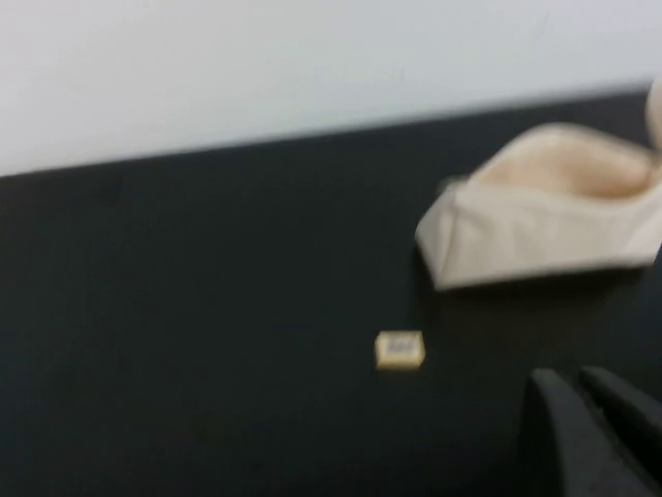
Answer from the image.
Give the pixel coordinates of the pencil case.
543,223
Point to an eraser.
398,350
i need the depth for the surface at 497,388
A rough figure will do.
45 cm
